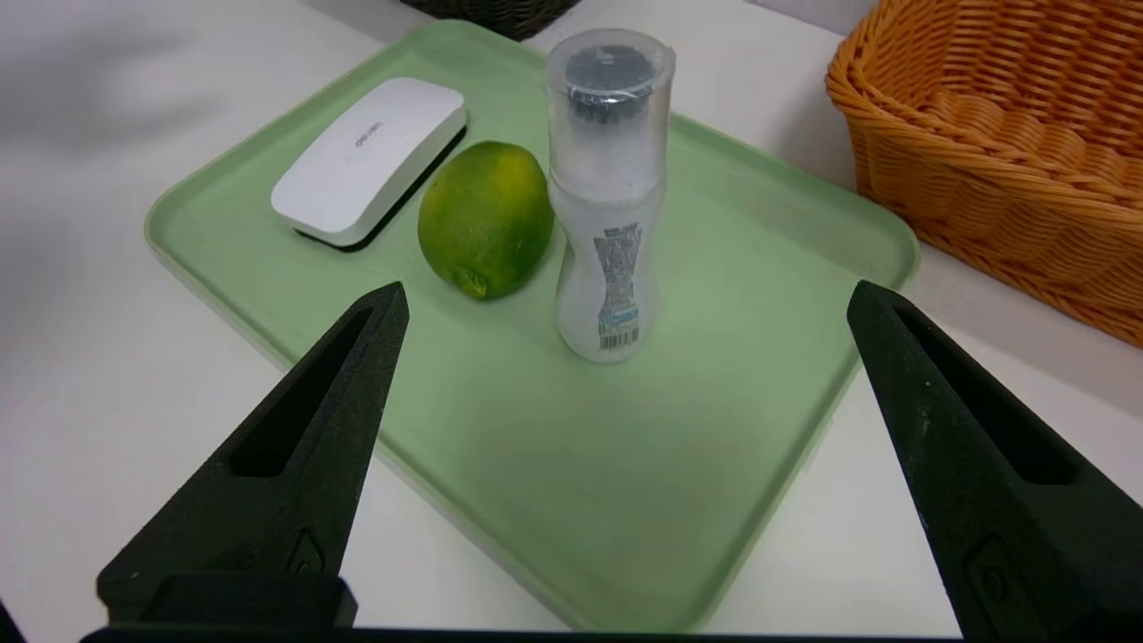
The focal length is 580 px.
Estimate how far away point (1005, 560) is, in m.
0.072
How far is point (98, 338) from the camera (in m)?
0.312
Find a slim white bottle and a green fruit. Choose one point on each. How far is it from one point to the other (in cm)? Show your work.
Slim white bottle: pixel (609, 65), depth ≈ 16.9 cm
Green fruit: pixel (486, 221), depth ≈ 26.5 cm
Gap across the image ≈ 5.8 cm
Depth gap = 26.5 − 16.9 = 9.6 cm
Total distance = √(gap across the image² + depth gap²) = √(5.8² + 9.6²) = 11.2 cm
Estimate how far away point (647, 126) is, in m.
0.173
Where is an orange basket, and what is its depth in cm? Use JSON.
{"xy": [986, 87], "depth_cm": 36.4}
